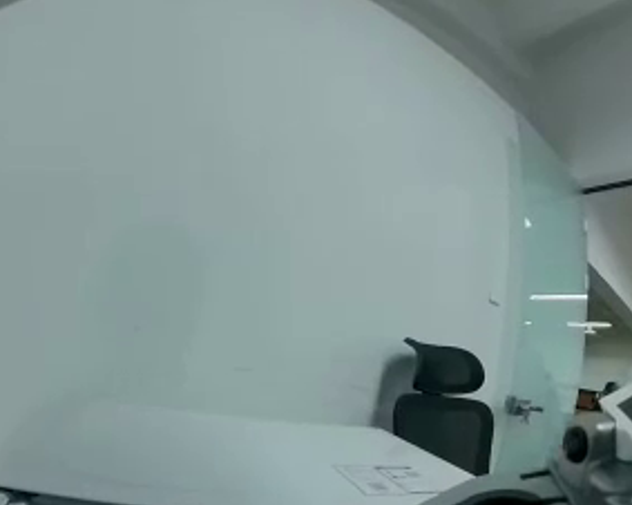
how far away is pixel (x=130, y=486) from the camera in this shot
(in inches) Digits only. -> 6.1
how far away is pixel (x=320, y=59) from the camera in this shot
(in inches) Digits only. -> 44.6
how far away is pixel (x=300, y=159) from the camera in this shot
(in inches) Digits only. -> 39.5
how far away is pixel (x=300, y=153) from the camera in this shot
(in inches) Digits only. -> 39.7
